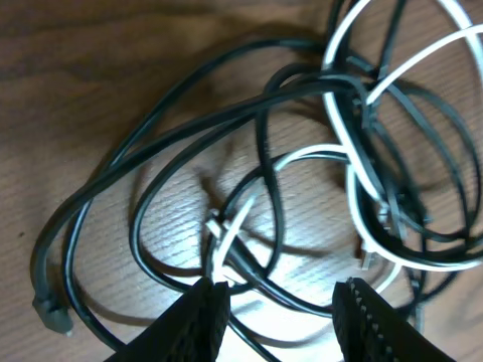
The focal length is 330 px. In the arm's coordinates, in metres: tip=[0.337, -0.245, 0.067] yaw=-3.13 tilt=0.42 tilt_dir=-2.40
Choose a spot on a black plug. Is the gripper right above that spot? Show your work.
Black plug: at (52, 312)
Spot straight below the gripper: (235, 226)
Offset right in the picture ≈ -0.083 m
Offset up in the picture ≈ -0.036 m
Picture right, in the arm's axes = (cos(yaw), sin(yaw)) = (cos(-3.13), sin(-3.13)) = (-1.000, -0.012)
Picture up, in the arm's axes = (-sin(yaw), cos(yaw)) = (0.012, -1.000)
Move = offset right · picture right + offset up · picture up = -0.083 · (-1.000, -0.012) + (-0.036) · (0.012, -1.000) = (0.083, 0.037) m
New position = tip + move = (0.337, -0.245) + (0.083, 0.037) = (0.420, -0.208) m
Distance to move = √(0.083² + 0.037²) = 0.091 m
Lined up (within 0.02 m)? 0.091 ≥ 0.02, so no
